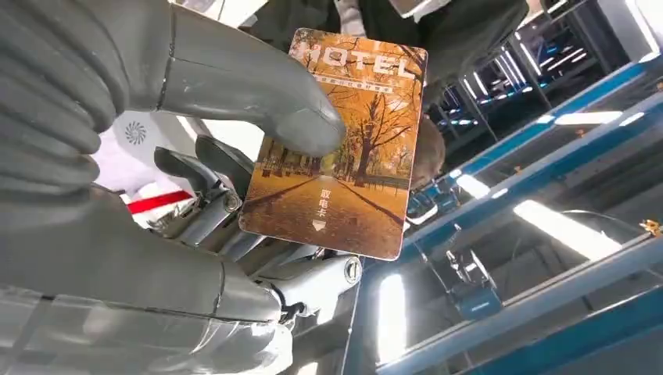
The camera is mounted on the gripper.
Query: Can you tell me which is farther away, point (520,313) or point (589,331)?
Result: Point (520,313).
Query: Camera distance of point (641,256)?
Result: 197 cm.
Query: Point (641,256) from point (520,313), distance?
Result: 75 cm.
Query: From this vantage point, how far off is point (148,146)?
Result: 130 cm.
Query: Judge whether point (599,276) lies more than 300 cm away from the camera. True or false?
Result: False.
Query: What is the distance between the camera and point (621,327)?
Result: 175 cm.
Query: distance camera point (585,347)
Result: 179 cm.
